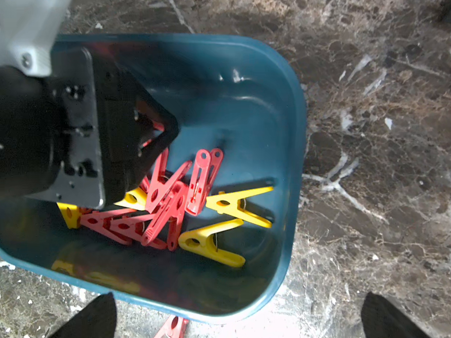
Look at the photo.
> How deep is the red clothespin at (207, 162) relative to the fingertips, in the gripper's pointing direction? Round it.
4 inches
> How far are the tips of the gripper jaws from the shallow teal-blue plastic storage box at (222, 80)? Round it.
6 inches
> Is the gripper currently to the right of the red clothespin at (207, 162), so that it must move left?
yes
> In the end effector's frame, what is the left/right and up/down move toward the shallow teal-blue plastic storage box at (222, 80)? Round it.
1 inch left / 2 inches up
